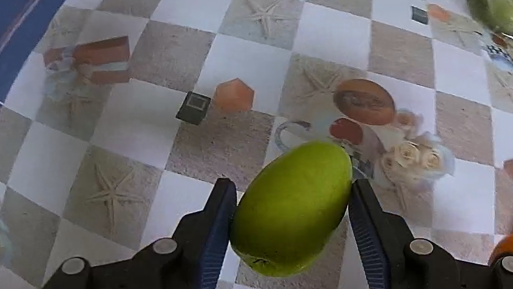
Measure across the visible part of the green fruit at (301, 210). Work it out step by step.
Physical size ≈ 3.2 cm
Edges: (253, 179), (332, 231)
Size in the image = √((332 - 253)² + (231 - 179)²) = 95 px
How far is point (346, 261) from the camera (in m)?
0.190
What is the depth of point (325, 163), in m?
0.110
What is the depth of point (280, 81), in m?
0.248
